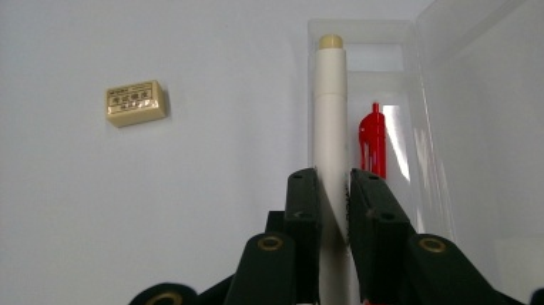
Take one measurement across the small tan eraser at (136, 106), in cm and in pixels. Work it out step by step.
True size ≈ 2.5 cm
Endpoints: (132, 84), (140, 123)
Size in pixels = sqrt((140 - 132)^2 + (123 - 84)^2) = 40 px
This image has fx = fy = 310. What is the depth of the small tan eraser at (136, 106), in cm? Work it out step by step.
Distance = focal length * true size / size in pixels = 310 * 2.5 / 40 = 19.4 cm
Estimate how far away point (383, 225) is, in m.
0.066
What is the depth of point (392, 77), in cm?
21.4
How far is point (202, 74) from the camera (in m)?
0.214
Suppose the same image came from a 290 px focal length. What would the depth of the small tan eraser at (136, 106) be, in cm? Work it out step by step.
Distance = focal length * true size / size in pixels = 290 * 2.5 / 40 = 18.1 cm
